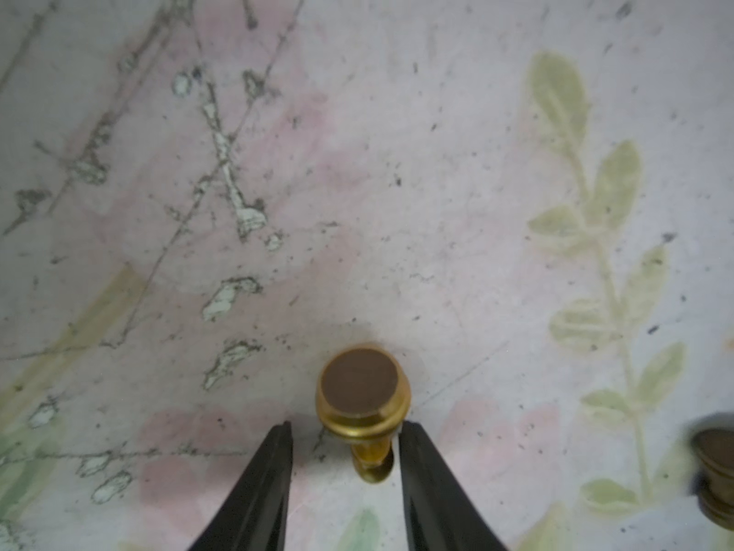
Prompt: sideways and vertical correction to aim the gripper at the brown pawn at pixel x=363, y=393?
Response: Approximately 0.2 in right and 1.0 in up.

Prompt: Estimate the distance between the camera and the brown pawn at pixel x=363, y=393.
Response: 3.2 in.

